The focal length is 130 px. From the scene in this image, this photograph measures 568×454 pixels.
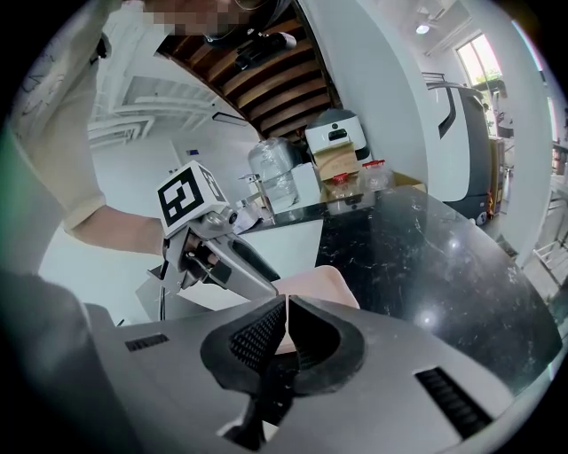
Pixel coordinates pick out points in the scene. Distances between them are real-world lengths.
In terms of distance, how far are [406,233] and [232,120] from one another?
3556mm

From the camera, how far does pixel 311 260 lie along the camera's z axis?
0.23 metres

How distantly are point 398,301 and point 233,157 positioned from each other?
3.91m

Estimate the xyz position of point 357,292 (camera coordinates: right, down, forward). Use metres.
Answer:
(0.080, 0.073, 0.136)

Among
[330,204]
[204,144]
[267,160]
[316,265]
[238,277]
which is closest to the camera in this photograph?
[238,277]

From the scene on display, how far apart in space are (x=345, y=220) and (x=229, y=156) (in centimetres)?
364.6

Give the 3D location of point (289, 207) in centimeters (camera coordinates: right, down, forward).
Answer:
(1.8, -19.4, 117.2)

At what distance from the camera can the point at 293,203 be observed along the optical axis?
3.904ft

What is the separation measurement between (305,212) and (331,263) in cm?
27.2

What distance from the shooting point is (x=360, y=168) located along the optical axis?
35.01 inches

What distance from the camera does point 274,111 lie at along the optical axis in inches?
64.68

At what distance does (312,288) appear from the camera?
6.35 inches

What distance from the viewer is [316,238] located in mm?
289

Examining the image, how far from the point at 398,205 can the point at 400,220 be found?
7.4 centimetres

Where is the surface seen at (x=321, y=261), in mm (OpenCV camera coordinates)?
(54, 52, 208)

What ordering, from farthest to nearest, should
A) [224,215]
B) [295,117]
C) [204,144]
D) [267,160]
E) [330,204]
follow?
[204,144] → [295,117] → [267,160] → [330,204] → [224,215]

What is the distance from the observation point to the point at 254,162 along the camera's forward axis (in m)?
1.47

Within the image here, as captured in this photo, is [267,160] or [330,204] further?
[267,160]

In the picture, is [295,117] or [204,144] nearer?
[295,117]

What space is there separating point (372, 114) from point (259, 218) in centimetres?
121.0

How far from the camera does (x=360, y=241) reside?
210mm

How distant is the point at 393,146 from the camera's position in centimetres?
66.9
